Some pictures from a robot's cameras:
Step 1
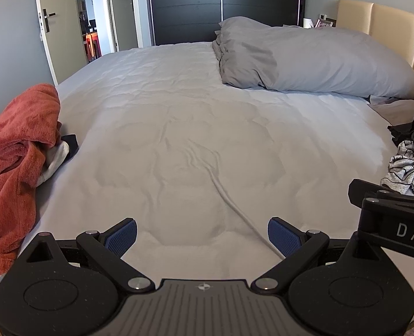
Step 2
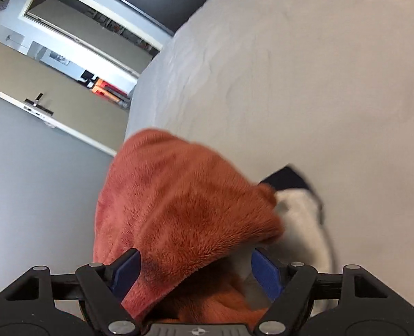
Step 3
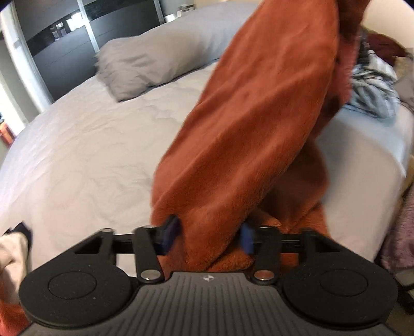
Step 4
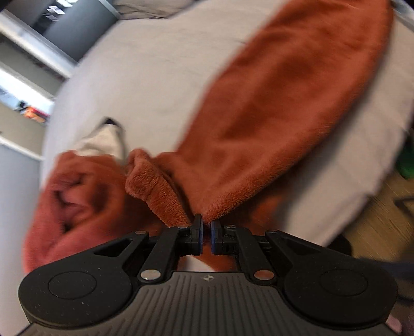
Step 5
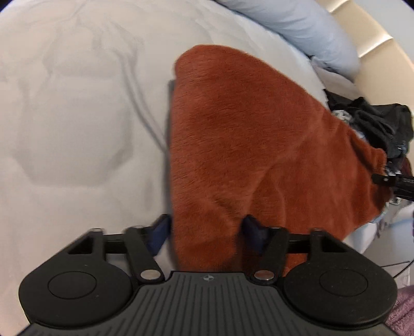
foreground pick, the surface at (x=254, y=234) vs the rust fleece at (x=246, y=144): The surface at (x=254, y=234).
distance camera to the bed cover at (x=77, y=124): 15 cm.
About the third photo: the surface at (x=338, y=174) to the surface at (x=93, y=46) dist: 257 cm.
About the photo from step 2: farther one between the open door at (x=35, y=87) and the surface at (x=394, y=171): The open door at (x=35, y=87).
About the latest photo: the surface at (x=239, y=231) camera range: 13 cm.
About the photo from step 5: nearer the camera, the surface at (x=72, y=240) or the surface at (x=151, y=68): The surface at (x=72, y=240).
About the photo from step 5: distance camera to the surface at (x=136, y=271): 6 cm.
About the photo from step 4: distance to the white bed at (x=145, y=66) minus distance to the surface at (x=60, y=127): -26 cm.
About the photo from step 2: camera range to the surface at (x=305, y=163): 29 cm.
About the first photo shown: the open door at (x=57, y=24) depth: 143 cm.
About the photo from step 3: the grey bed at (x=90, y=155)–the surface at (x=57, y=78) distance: 217 cm.
